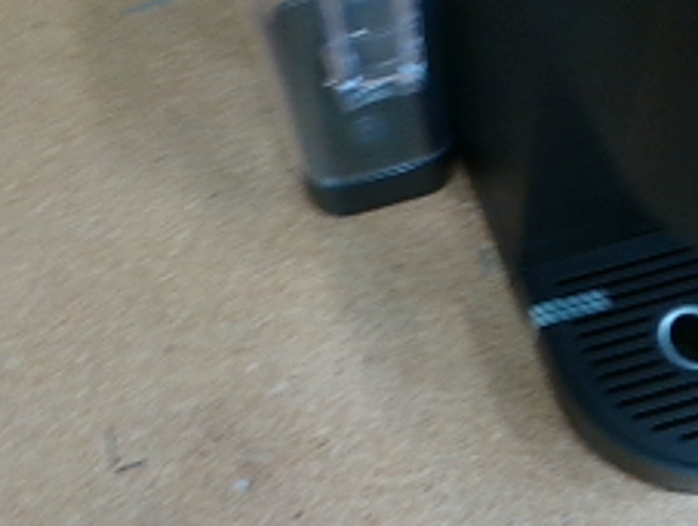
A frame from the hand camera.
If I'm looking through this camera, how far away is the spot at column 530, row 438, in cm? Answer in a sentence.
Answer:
The spot at column 530, row 438 is at a depth of 40.5 centimetres.
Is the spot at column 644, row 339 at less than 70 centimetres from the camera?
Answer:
yes
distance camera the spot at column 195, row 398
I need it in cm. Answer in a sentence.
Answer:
Seen from the camera, the spot at column 195, row 398 lies at a depth of 43.0 centimetres.
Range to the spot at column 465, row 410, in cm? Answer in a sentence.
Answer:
The spot at column 465, row 410 appears at a camera distance of 41.3 centimetres.
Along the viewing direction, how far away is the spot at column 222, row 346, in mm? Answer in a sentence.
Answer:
In this image, the depth of the spot at column 222, row 346 is roughly 440 millimetres.
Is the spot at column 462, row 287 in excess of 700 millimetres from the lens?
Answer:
no
